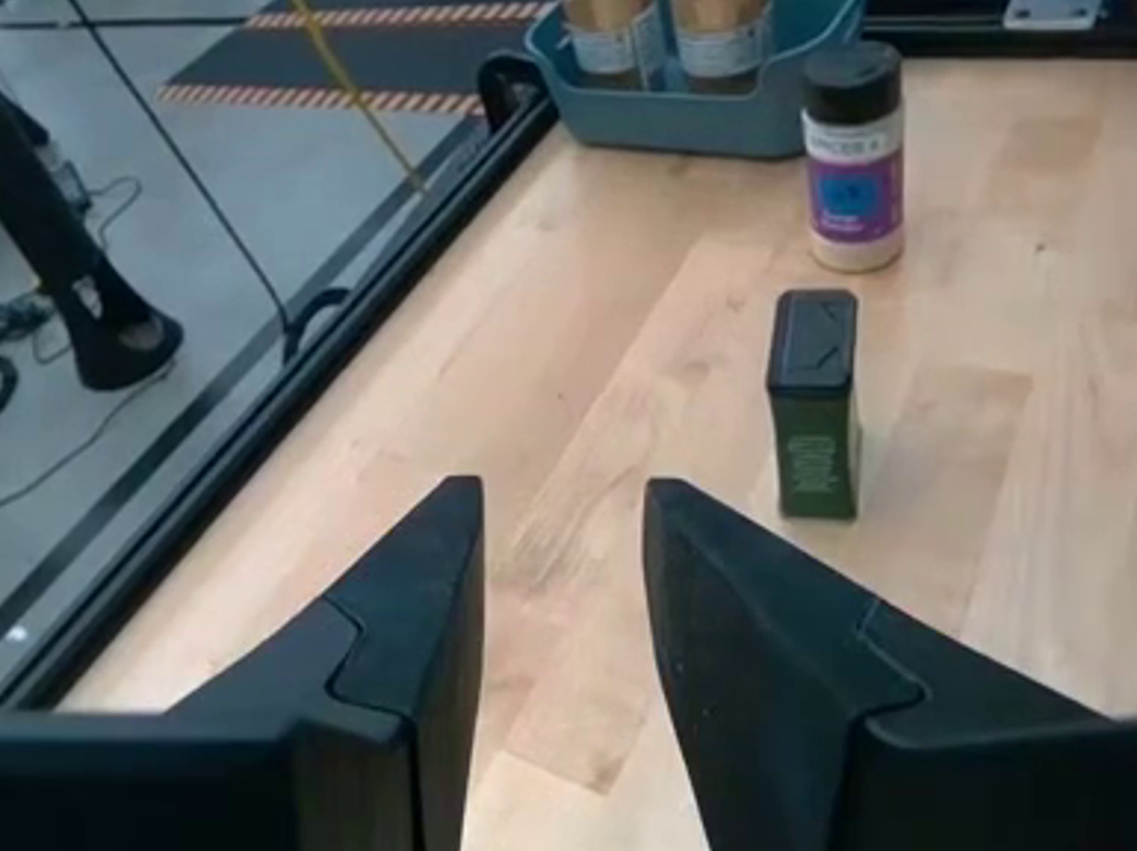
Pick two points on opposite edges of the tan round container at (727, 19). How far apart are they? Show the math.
Actual size ~ 5.5 cm
Endpoints: (674, 19), (769, 19)
Size in the image = 769 - 674 = 95 px
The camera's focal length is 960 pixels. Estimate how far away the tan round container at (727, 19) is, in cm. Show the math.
Distance from the camera = focal length * actual size / size in the image = 960 * 5.5 / 95 = 55.6 cm
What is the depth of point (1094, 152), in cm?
52.2
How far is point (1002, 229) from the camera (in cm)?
49.9
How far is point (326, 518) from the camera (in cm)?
48.4
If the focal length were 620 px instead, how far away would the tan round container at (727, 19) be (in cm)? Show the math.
Distance from the camera = focal length * actual size / size in the image = 620 * 5.5 / 95 = 35.9 cm
